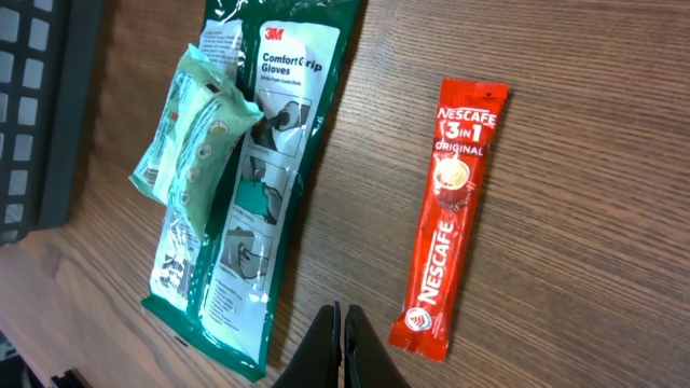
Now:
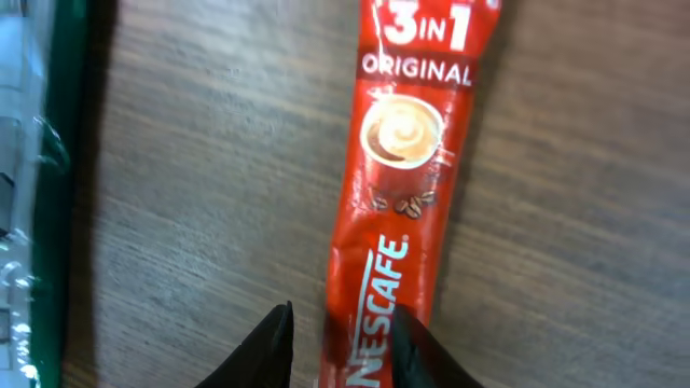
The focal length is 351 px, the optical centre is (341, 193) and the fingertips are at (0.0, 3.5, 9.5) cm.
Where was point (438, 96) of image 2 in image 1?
[467, 159]
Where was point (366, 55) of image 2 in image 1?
[437, 142]
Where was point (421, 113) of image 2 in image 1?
[460, 166]
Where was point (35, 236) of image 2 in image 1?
[283, 224]
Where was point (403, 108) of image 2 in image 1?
[452, 164]
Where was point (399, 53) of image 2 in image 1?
[451, 142]
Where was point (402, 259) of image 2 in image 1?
[450, 232]
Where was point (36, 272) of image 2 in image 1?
[280, 241]
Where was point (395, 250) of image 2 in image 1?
[447, 228]
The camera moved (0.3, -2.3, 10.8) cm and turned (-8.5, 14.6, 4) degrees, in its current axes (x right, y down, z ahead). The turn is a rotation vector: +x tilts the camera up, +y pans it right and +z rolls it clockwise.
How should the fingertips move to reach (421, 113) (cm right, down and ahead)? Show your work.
Match in image 1: (460, 166)
Lens distortion: too large to triangulate
Depth ≈ 7.7 cm
Right of the camera = (x − centre x) × depth / focal length = (421 − 341) × 7.7 / 351 = 1.8 cm
Down from the camera = (y − centre y) × depth / focal length = (113 − 193) × 7.7 / 351 = -1.8 cm
From the fingertips = (right, down, depth) − fingertips = (1.8, -1.8, 7.7) − (0.0, 3.5, 9.5) = (1.8, -5.3, -1.8) cm
If I closed now, would that point be between the fingertips? no
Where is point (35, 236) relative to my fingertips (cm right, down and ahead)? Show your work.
Match in image 1: (283, 224)
Lens distortion: small
Corrected for the turn = (283, 224) rotated by (8.5, -14.6, -4) degrees = (186, 180)
Parallax in x = 186 − 35 = 151 px
Pixels from centre = 186 − 341 = -155 px
Depth = (focal length × move right − pixels from centre × move ahead) / parallax = (351 × 0.3 − (-155) × 10.8) / 151 = (105.3 − (-1674)) / 151 = 1779.3 / 151 = 11.8 cm
Right of the camera ≈ -10.5 cm
Down from the camera ≈ 1.5 cm
From the fingertips = (right, down, depth) − fingertips = (-10.5, 1.5, 11.8) − (0.0, 3.5, 9.5) = (-10.5, -2.0, 2.3) cm
If I closed now, would that point be between the fingertips? no
